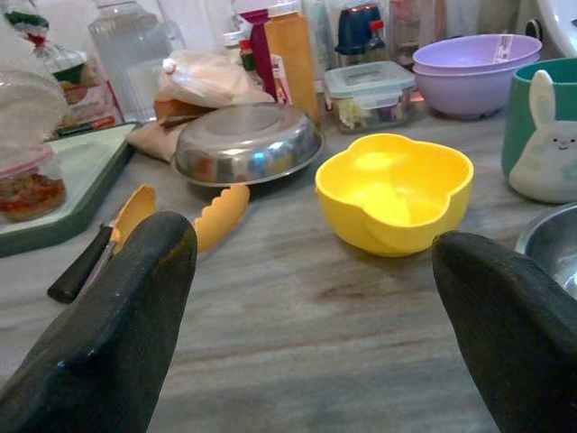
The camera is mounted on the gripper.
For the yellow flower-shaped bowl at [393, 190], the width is 10.3 cm.
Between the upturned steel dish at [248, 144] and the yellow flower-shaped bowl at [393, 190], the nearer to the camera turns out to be the yellow flower-shaped bowl.
